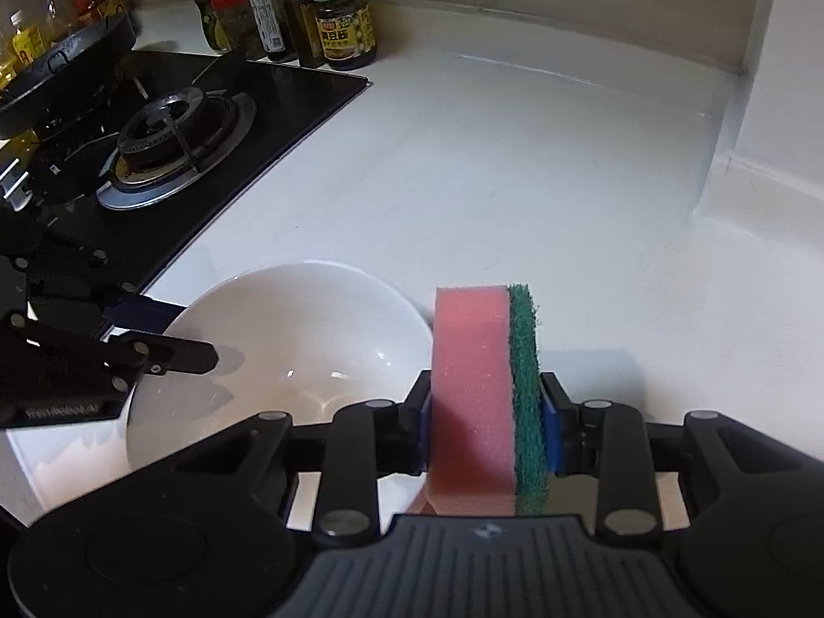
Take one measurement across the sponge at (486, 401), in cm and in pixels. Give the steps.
True size ~ 2.8 cm
Endpoints: (431, 401), (539, 401)
Apparent size = 539 - 431 = 108 px
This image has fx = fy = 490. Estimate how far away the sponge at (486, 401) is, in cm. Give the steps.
Depth = focal length * true size / apparent size = 490 * 2.8 / 108 = 12.7 cm
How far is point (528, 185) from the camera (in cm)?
36.9
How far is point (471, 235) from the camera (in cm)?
33.9
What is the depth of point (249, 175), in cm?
39.4
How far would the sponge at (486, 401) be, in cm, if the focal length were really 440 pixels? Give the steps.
Depth = focal length * true size / apparent size = 440 * 2.8 / 108 = 11.4 cm
